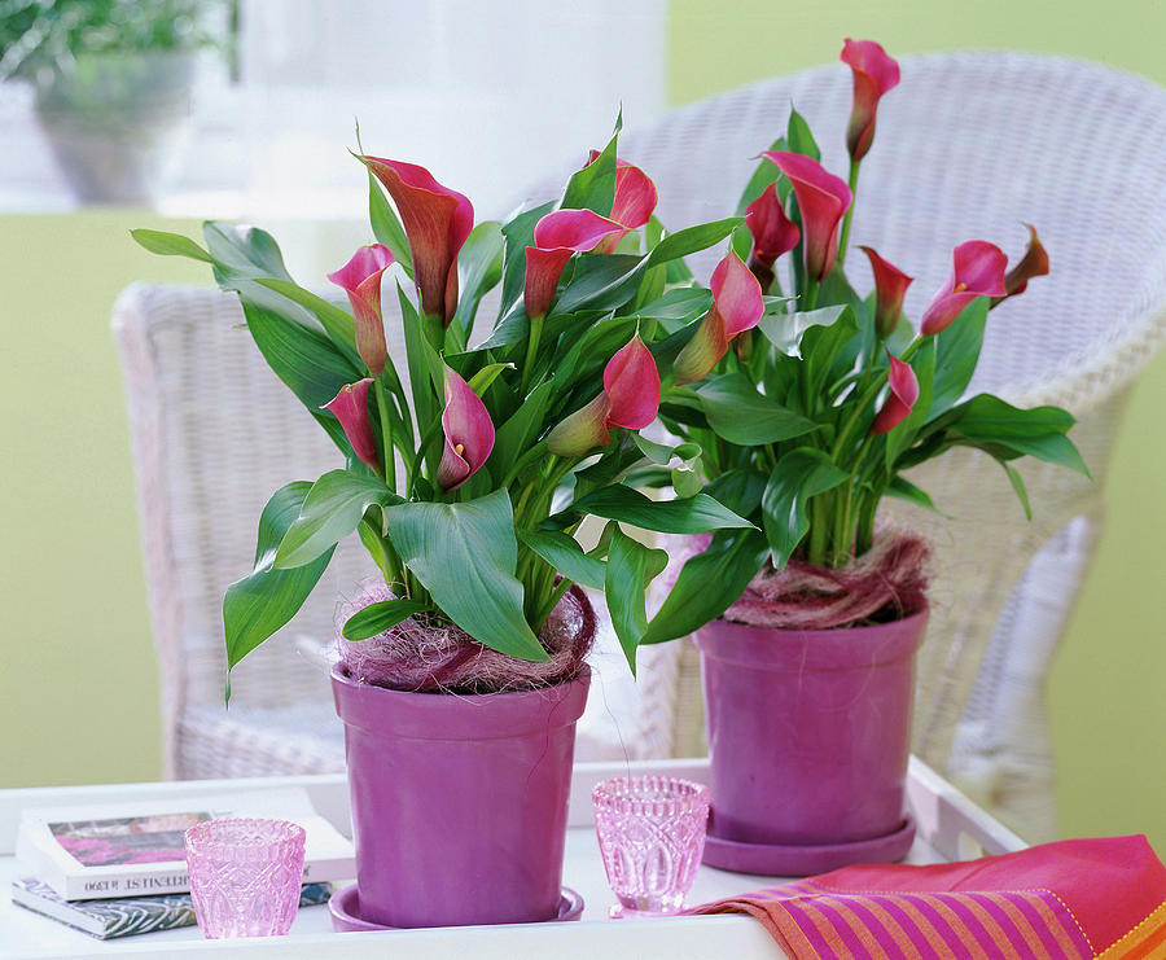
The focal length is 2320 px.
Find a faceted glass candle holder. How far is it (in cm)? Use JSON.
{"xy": [651, 840], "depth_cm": 133.7}
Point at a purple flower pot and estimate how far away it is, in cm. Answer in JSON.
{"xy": [807, 742], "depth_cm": 142.2}
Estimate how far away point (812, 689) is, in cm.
141.5
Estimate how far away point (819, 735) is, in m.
1.42
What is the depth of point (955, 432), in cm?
145.0
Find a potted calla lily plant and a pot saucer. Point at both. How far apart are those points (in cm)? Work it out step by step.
Potted calla lily plant: at (818, 500), depth ≈ 141.5 cm
Pot saucer: at (356, 923), depth ≈ 127.4 cm
Gap in the image plane ≈ 35.4 cm
Depth gap = 141.5 − 127.4 = 14.1 cm
Distance = √(gap in the image plane² + depth gap²) = √(35.4² + 14.1²) = 38.1 cm
